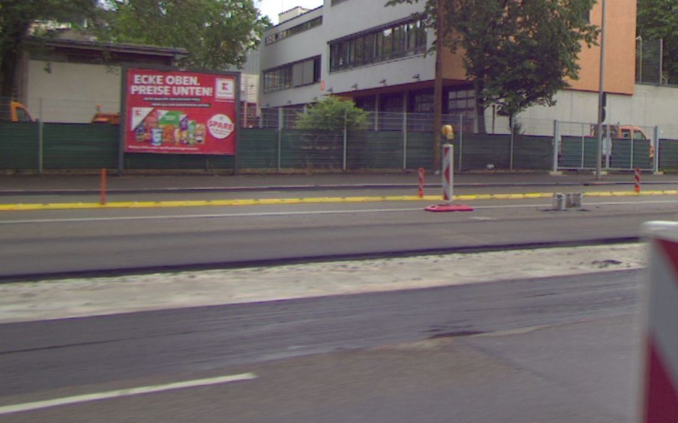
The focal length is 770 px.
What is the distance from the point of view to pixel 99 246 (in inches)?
374

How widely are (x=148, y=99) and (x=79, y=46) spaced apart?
1148 centimetres

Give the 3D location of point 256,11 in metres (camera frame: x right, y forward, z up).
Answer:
(-6.75, 64.15, 15.93)

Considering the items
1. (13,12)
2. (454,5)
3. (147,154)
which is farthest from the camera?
(454,5)

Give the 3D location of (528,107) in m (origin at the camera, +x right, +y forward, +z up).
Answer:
(9.73, 38.56, 5.06)

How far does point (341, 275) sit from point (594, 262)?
3.25 meters

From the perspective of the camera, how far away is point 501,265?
350 inches

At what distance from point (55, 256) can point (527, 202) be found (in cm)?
946

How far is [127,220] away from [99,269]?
3678mm

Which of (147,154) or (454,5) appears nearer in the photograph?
(147,154)

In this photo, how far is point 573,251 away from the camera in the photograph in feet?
32.9

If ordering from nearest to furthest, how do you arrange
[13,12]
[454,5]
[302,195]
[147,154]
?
[302,195], [13,12], [147,154], [454,5]

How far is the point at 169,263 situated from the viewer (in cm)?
875

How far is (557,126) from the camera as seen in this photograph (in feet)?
129

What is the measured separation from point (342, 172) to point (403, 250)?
56.0 ft

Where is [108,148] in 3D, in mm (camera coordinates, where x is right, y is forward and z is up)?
(-7211, 25559, 1961)

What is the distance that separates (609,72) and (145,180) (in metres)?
27.1

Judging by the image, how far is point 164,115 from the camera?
2584cm

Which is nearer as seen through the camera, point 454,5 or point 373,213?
point 373,213

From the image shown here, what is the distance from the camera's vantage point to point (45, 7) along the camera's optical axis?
20.9 meters

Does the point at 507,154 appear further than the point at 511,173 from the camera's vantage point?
Yes

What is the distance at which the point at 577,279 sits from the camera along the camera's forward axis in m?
8.23

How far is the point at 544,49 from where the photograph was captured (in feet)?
98.1
